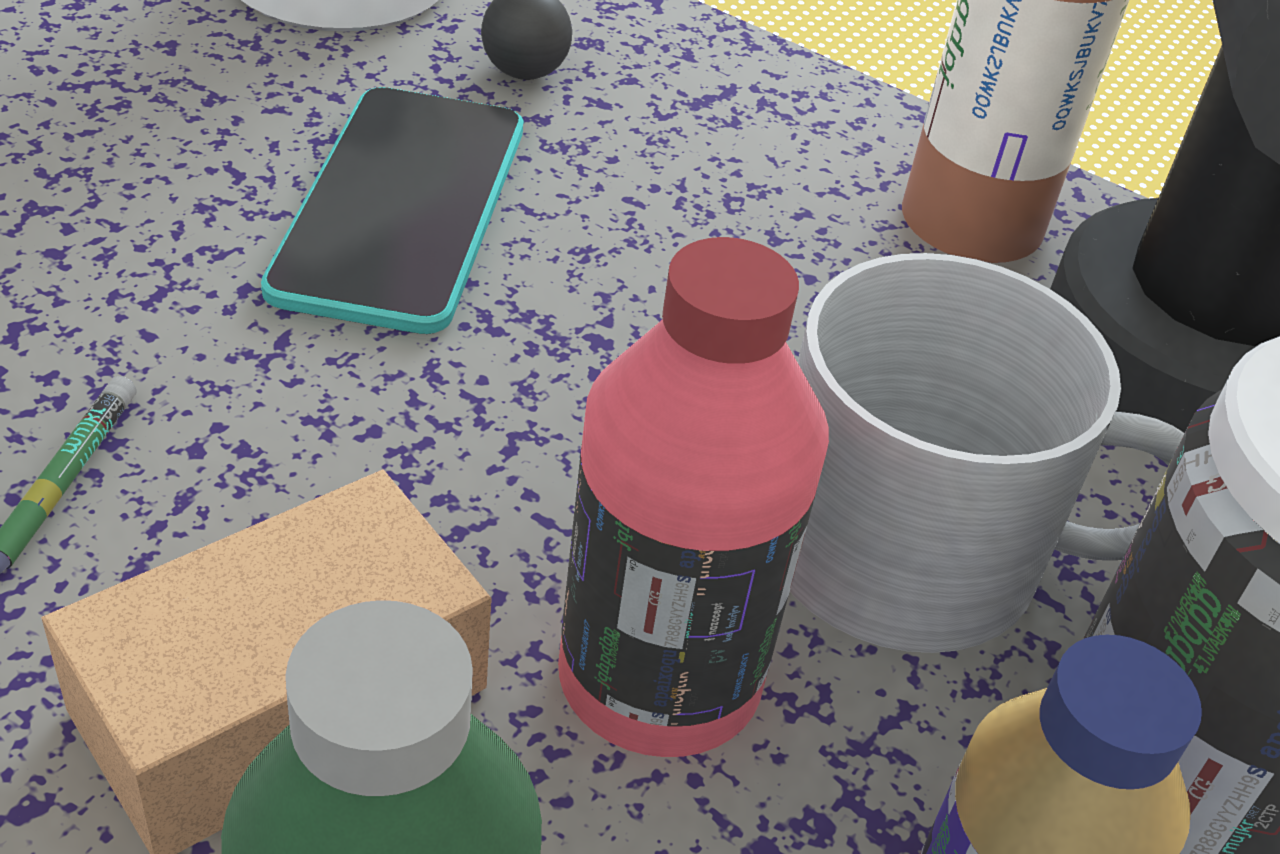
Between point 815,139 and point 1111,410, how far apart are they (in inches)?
10.67

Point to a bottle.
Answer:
[691,508]

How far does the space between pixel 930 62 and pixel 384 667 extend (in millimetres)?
2125

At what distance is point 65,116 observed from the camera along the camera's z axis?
0.615m

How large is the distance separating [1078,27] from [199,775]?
0.385m

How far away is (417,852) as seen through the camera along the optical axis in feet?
0.831

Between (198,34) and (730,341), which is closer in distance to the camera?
(730,341)

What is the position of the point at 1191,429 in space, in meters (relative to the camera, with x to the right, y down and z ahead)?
(0.138, 0.001, 0.379)

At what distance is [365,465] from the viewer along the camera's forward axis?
0.493 meters

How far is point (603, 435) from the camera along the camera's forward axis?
363mm

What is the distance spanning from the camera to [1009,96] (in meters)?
0.557

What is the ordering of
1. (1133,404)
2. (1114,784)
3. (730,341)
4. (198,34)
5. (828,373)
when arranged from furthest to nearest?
(198,34) > (1133,404) > (828,373) > (730,341) > (1114,784)

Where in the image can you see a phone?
(396, 212)

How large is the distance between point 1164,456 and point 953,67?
0.198 meters

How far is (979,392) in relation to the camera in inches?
19.54

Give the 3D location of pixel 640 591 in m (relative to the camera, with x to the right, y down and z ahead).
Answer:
(0.000, 0.041, 0.379)

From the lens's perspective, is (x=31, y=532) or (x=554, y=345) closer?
(x=31, y=532)

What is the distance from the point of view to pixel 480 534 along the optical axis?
477 millimetres

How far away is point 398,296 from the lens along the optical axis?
0.543 metres
